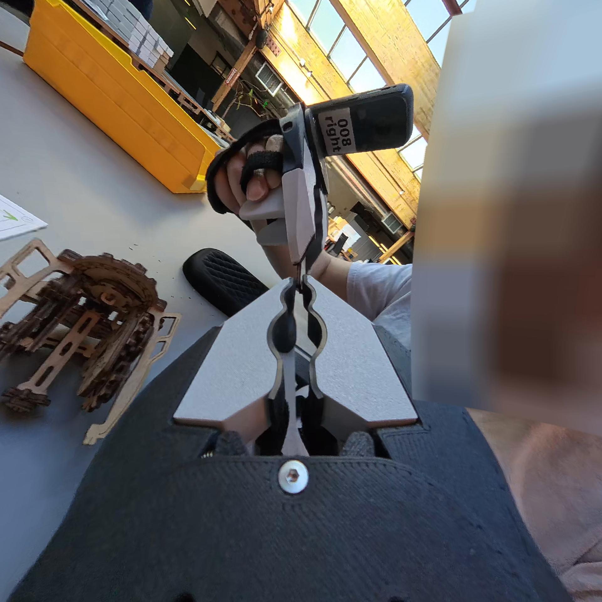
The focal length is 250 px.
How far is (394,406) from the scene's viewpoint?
6.7cm

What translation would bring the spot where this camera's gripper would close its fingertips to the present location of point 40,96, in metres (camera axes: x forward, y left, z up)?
(0.194, 0.357, 0.266)

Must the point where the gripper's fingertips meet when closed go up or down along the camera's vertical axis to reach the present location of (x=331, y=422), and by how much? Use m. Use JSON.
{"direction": "down", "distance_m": 0.050}

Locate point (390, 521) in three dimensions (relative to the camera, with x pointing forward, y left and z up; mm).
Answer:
(44, -16, -39)

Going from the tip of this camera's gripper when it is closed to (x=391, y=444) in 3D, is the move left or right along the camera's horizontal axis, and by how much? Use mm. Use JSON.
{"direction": "right", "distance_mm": 22}

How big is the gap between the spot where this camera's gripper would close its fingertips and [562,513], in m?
0.276

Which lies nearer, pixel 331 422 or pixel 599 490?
pixel 331 422

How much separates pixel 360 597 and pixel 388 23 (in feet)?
16.840

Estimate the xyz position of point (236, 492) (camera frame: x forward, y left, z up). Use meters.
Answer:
(0.048, 0.012, -0.036)

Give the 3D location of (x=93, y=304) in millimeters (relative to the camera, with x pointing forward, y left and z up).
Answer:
(150, 123, -2)

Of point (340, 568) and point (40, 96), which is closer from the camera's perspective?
point (340, 568)

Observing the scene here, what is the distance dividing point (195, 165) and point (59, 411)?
422 millimetres

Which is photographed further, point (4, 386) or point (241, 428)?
point (4, 386)

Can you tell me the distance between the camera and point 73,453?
12.2 cm

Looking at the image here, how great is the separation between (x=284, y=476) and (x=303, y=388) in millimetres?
414

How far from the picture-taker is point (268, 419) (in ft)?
0.254

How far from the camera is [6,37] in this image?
1.316 feet

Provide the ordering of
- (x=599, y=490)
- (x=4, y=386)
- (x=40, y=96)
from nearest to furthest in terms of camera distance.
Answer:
(x=4, y=386) → (x=599, y=490) → (x=40, y=96)

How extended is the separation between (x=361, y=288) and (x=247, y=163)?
317 mm

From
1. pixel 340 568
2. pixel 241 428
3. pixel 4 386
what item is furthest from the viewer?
pixel 4 386

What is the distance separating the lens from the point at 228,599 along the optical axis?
0.037 metres

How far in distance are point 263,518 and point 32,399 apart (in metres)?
0.135

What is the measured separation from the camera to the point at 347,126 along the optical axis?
229 mm

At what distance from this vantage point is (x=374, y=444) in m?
0.063

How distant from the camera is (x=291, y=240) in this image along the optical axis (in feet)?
0.529

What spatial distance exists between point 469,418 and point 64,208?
1.081 ft

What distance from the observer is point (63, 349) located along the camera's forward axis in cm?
13.5
